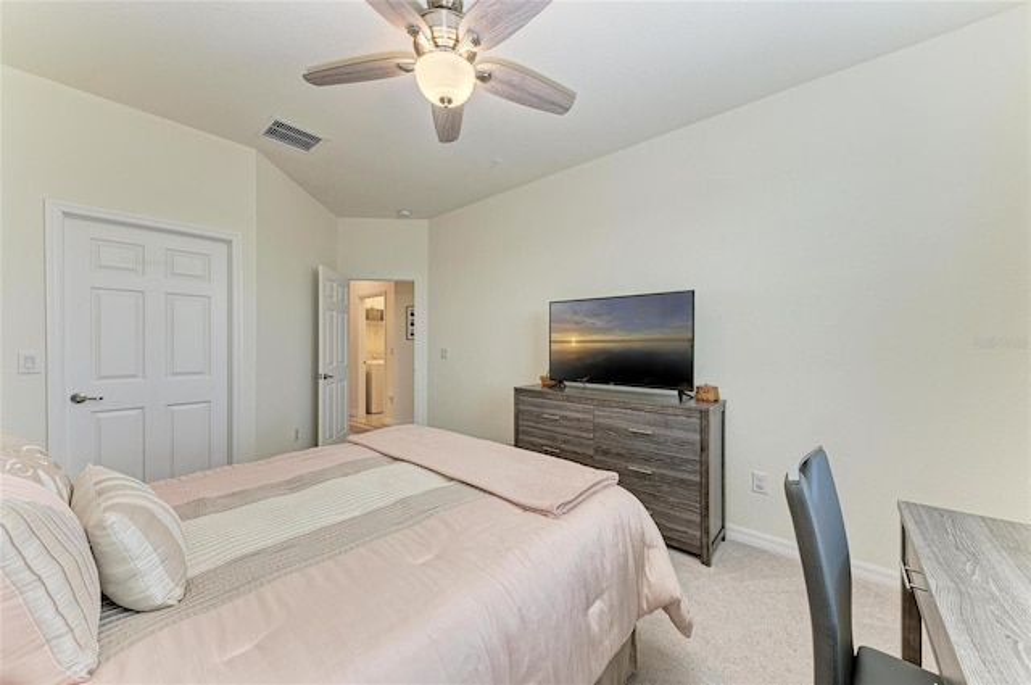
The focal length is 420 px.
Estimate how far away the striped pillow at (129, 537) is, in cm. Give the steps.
Edge pixels: (98, 465), (151, 611)
Physical size ≈ 32.9 cm
Apparent size = sqrt((151 - 98)^2 + (611 - 465)^2) = 155 px
Distance from the camera = focal length * physical size / apparent size = 420 * 32.9 / 155 = 89.1 cm
